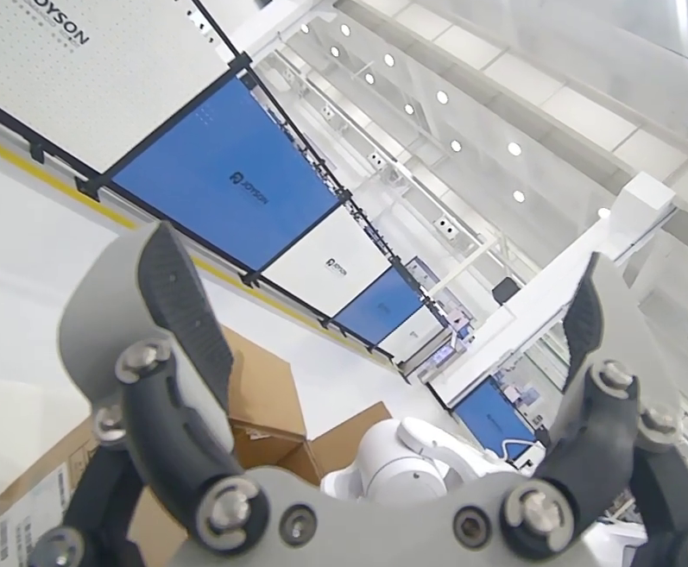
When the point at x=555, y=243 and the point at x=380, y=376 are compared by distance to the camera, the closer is the point at x=380, y=376.
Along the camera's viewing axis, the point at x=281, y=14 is 731 cm out.
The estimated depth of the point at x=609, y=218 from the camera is 531 cm.
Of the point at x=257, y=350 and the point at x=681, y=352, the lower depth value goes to the point at x=257, y=350.
